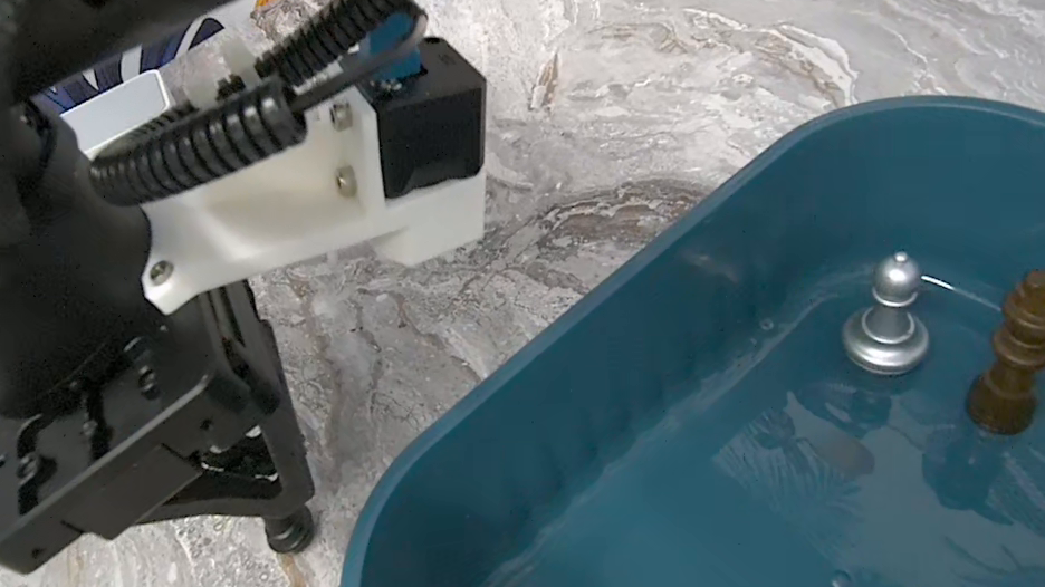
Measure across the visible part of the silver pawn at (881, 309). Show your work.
True size ≈ 3.4 cm
Edge pixels: (876, 268), (891, 375)
Size in the image = √((891 - 876)² + (375 - 268)²) = 108 px
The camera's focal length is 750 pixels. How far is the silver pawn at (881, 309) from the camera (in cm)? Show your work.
Distance from the camera = focal length · true size / size in the image = 750 · 3.4 / 108 = 23.6 cm
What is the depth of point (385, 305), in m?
0.34
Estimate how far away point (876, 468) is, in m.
0.23
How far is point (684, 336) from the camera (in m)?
0.25
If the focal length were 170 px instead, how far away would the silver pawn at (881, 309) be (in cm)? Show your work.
Distance from the camera = focal length · true size / size in the image = 170 · 3.4 / 108 = 5.4 cm
